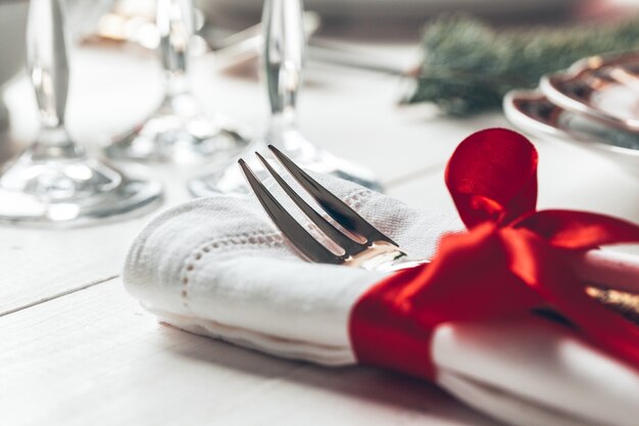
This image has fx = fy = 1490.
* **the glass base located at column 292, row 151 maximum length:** 7.5 cm.
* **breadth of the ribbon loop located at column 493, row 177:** 2.9 cm.
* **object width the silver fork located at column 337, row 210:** 2.1 cm.
